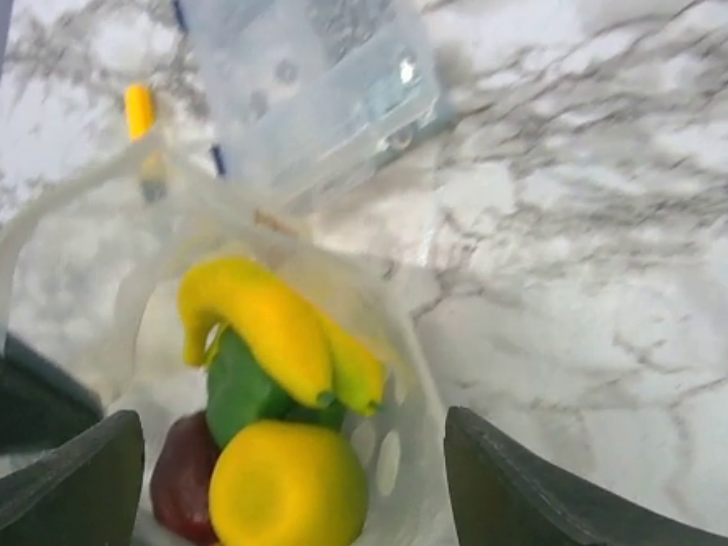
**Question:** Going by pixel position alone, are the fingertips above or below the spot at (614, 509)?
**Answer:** The fingertips appear above the spot at (614, 509) in the camera image.

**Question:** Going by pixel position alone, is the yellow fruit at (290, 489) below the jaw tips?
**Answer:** Yes.

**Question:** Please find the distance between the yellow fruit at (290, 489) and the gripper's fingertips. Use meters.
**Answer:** About 0.129 metres from the yellow fruit at (290, 489).

